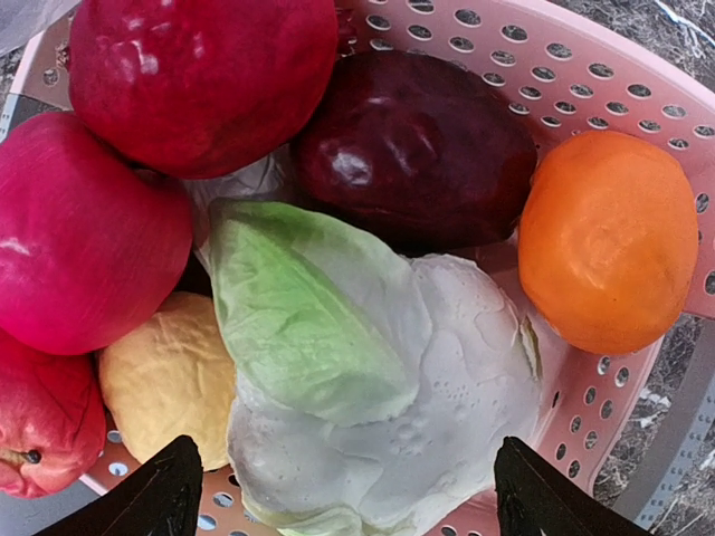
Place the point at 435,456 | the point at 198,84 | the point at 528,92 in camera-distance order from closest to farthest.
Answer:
1. the point at 198,84
2. the point at 435,456
3. the point at 528,92

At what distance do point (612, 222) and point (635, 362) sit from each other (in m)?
0.07

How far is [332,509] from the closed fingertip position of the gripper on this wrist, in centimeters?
2.0

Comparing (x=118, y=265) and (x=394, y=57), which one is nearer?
(x=118, y=265)

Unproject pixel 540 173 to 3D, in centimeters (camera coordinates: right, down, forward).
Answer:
(6.2, -3.1, 11.0)

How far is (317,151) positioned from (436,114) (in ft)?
0.12

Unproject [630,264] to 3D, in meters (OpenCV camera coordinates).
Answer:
(0.073, -0.001, 0.080)

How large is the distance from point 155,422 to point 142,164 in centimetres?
8.3

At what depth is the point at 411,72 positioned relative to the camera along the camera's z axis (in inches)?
4.11

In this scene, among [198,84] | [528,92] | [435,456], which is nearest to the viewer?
[198,84]

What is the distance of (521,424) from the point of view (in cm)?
11.2

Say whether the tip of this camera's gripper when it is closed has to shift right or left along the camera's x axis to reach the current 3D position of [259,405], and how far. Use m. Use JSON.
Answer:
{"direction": "left", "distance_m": 0.023}

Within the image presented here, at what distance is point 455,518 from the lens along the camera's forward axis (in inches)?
6.06

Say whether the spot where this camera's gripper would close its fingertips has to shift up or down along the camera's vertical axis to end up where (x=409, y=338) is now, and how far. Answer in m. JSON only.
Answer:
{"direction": "up", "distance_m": 0.034}

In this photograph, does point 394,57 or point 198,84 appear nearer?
point 198,84

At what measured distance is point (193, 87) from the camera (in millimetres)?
67

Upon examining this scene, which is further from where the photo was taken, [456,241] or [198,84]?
[456,241]

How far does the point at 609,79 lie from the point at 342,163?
0.289 feet

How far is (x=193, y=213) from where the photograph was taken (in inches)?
4.97

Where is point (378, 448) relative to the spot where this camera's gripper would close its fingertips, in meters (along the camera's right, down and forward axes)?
(0.008, -0.005, -0.001)

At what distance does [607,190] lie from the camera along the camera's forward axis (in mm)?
85

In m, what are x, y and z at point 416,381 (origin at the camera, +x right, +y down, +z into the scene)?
(0.017, 0.027, 0.089)

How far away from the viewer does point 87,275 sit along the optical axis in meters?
0.08

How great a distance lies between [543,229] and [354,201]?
0.06 m

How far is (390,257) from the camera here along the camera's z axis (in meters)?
0.10

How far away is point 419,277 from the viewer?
0.349 feet

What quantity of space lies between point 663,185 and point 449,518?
167 mm
